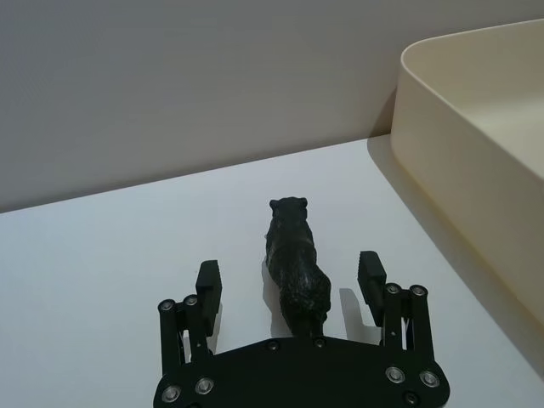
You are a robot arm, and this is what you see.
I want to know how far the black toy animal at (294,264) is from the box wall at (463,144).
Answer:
about 13 cm
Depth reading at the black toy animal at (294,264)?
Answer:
about 16 cm
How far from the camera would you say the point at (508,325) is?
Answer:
about 19 cm
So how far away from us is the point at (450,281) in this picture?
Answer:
about 20 cm
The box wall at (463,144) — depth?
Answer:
about 20 cm
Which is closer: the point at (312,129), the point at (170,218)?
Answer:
the point at (170,218)
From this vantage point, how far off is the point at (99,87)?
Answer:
about 21 cm
